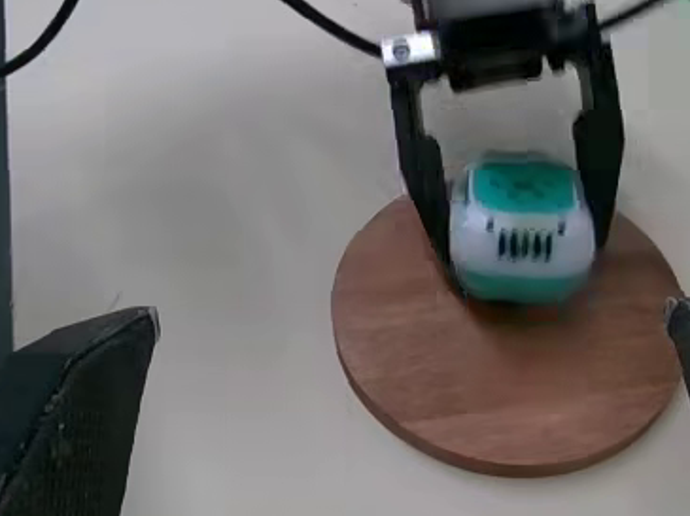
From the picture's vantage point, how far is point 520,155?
0.977 feet

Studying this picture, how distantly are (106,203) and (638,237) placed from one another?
249 millimetres

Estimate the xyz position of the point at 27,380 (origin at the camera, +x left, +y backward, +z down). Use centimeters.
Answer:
(3.1, -7.2, 1.2)

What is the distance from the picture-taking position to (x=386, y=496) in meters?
0.268

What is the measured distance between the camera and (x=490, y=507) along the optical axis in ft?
0.865

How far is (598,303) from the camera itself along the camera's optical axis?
0.305m

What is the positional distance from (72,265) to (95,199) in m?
0.042

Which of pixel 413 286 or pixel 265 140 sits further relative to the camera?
pixel 265 140

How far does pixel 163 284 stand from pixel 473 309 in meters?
0.136

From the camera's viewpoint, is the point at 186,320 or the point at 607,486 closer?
the point at 607,486

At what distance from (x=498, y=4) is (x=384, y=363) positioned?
138 mm

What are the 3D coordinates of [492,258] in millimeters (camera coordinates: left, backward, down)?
(-54, -275, 0)

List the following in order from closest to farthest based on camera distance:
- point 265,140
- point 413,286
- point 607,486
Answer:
1. point 607,486
2. point 413,286
3. point 265,140

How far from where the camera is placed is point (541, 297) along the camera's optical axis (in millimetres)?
284

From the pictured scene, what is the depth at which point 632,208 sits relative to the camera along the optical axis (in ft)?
1.145

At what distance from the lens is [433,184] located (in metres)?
0.296

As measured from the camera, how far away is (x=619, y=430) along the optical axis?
10.66 inches

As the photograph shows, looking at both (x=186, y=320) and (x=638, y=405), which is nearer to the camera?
(x=638, y=405)

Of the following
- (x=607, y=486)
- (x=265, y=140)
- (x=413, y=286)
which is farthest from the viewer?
(x=265, y=140)

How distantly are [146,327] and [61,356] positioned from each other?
0.069 ft

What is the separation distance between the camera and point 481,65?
0.285 metres

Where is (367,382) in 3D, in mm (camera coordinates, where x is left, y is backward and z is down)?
(-9, -288, 48)

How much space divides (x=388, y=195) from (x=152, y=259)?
11.5cm
